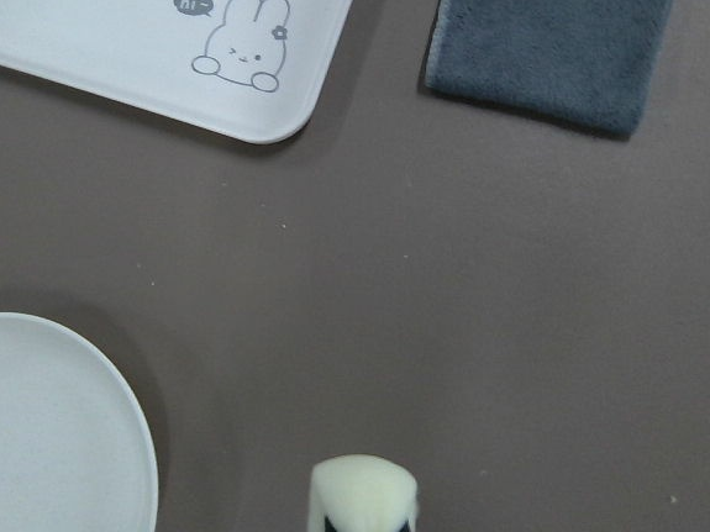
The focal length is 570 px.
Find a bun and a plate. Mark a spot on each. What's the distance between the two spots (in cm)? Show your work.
Bun: pixel (364, 496), depth ≈ 15.8 cm
Plate: pixel (20, 421), depth ≈ 34.8 cm
Offset in the image plane ≈ 19.8 cm
Depth offset = 34.8 - 15.8 = 19.0 cm
Straight-line distance = √(offset in the image plane² + depth offset²) = √(19.8² + 19.0²) = 27.4 cm
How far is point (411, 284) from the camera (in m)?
0.327
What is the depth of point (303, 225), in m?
0.343
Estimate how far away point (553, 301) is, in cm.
31.4
